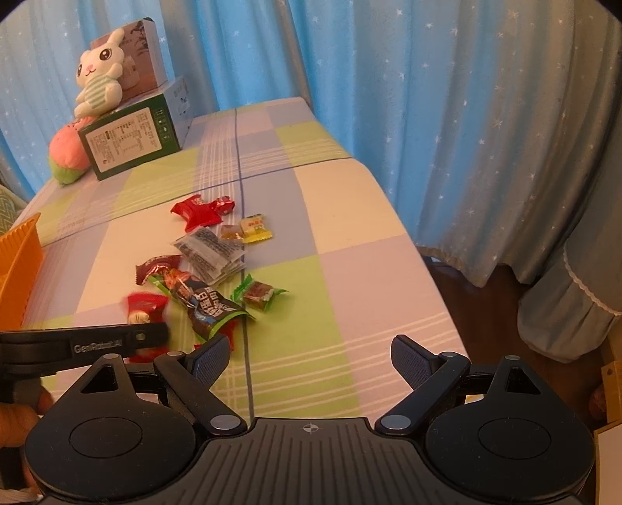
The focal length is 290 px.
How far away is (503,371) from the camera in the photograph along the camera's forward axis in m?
0.071

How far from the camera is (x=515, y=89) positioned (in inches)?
22.02

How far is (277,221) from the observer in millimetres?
325

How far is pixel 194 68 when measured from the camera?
574mm

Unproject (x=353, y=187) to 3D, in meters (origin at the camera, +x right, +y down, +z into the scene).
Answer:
(0.055, -0.103, 0.357)

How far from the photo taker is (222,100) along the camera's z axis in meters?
0.708

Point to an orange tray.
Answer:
[20, 268]

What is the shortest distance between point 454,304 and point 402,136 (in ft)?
2.343

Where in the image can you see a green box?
[130,142]

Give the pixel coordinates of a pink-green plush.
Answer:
[66, 155]

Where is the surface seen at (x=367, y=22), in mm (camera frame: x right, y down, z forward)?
(146, -621, 525)

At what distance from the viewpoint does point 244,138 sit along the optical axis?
492mm

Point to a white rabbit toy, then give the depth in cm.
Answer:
(99,76), 35.7 cm

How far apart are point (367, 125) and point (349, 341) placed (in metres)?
0.736

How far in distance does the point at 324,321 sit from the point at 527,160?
0.872m

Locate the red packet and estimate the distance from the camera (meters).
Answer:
[144,307], 0.220 meters

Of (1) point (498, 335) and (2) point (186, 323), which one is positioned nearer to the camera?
(2) point (186, 323)

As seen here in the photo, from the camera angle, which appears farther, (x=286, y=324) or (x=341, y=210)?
(x=341, y=210)

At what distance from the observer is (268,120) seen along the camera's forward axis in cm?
54.4

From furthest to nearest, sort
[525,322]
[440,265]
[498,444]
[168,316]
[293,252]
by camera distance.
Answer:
[440,265] > [525,322] > [293,252] > [168,316] > [498,444]

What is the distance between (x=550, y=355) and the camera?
2.702ft

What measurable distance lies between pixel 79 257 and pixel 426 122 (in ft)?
2.941
